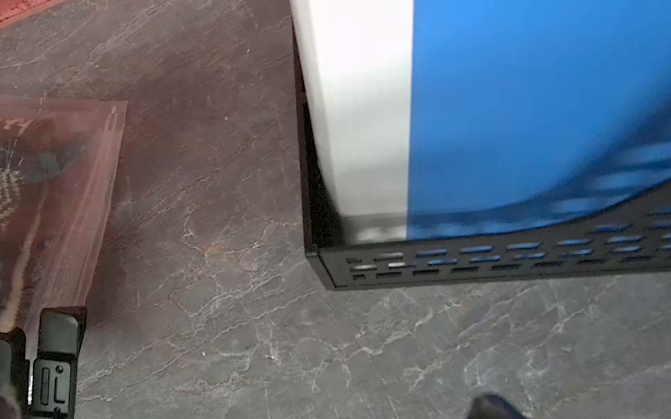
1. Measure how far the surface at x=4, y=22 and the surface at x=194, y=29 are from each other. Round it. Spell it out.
Twenty-four centimetres
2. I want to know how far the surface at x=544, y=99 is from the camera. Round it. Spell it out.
Twenty centimetres
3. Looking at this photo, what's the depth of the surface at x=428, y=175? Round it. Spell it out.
Twenty-three centimetres
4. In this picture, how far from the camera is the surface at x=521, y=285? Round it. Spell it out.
Thirty-one centimetres
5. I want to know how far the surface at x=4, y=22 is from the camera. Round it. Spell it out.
Forty-three centimetres
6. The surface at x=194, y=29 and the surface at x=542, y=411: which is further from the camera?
The surface at x=194, y=29
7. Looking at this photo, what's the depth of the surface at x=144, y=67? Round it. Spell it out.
Forty centimetres
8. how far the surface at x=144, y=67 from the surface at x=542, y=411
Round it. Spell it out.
Thirty-seven centimetres
